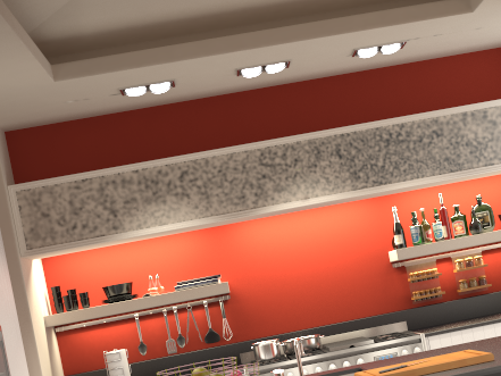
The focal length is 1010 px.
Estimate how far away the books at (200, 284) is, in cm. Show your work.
Opposite edges: (174, 286), (220, 278)
Physical size ≈ 35.5 cm
Size in the image = √((220 − 174)² + (286 − 278)²) = 47 px
Distance = focal length × physical size / size in the image = 1010 × 35.5 / 47 = 762.9 cm
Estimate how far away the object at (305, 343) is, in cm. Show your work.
Opposite edges: (277, 342), (321, 340)
Physical size ≈ 33.0 cm
Size in the image = √((321 − 277)² + (342 − 340)²) = 44 px
Distance = focal length × physical size / size in the image = 1010 × 33.0 / 44 = 757.5 cm
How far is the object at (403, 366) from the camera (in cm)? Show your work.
Opposite edges: (376, 369), (431, 358)
Physical size ≈ 25.1 cm
Size in the image = √((431 − 376)² + (369 − 358)²) = 56 px
Distance = focal length × physical size / size in the image = 1010 × 25.1 / 56 = 452.7 cm
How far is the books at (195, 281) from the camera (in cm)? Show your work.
Opposite edges: (175, 285), (220, 278)
Physical size ≈ 34.8 cm
Size in the image = √((220 − 175)² + (285 − 278)²) = 46 px
Distance = focal length × physical size / size in the image = 1010 × 34.8 / 46 = 764.1 cm
